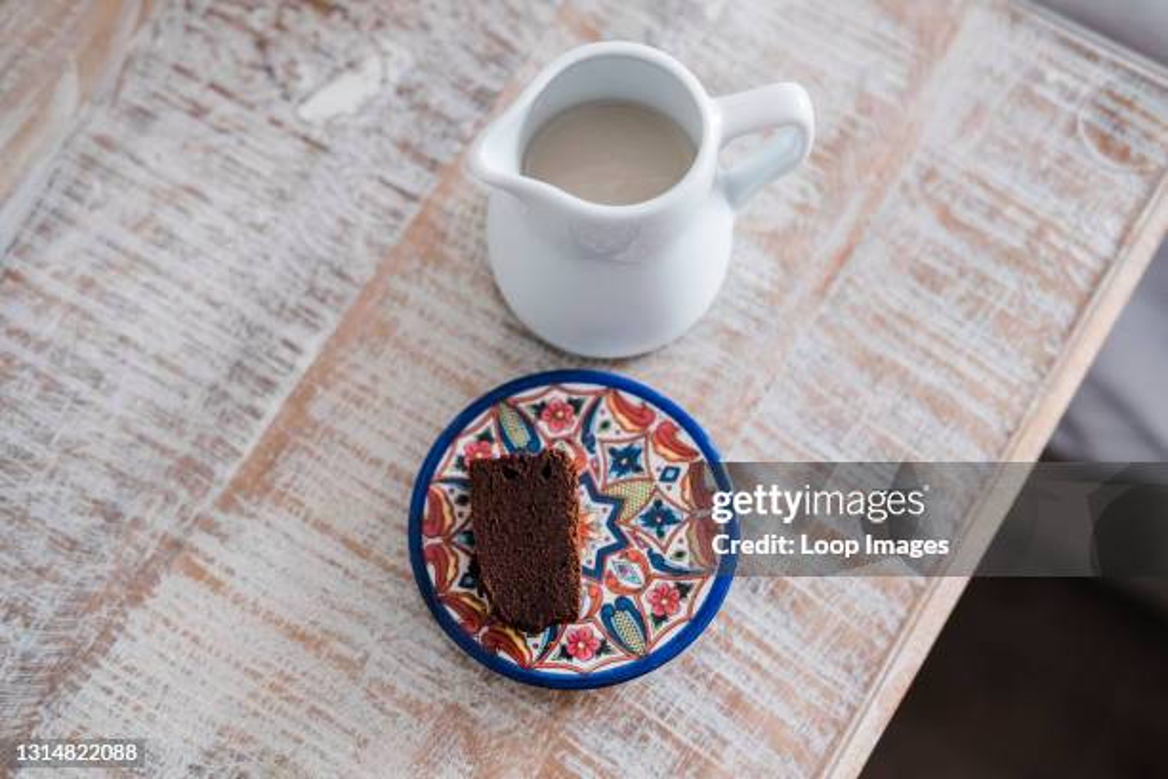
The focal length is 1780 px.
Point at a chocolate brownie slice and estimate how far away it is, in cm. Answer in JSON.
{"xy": [527, 537], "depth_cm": 69.2}
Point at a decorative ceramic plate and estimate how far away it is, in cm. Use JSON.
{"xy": [615, 527], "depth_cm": 70.7}
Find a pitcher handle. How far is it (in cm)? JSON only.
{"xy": [779, 147], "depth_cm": 65.6}
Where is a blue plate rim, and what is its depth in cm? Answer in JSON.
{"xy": [563, 678], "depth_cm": 68.9}
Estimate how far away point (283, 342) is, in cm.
73.2
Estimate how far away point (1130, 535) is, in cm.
85.8
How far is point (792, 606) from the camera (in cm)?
71.8
